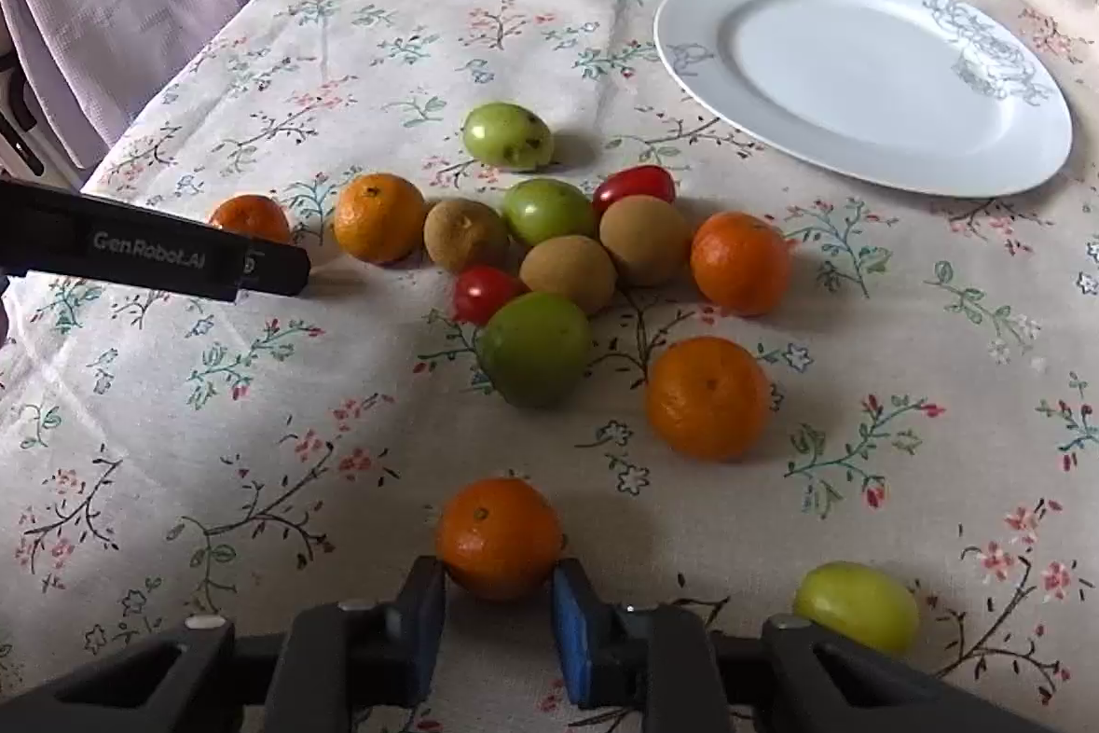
With y pointing up, when moving the mouse from the tangerine at [501, 539] to the green fruit at [537, 341], is the vertical offset negative or positive? positive
Moving at the same steady speed straight from the camera, which could the gripper reach first, the tangerine at [501, 539] or the brown round fruit at [573, 265]? the tangerine
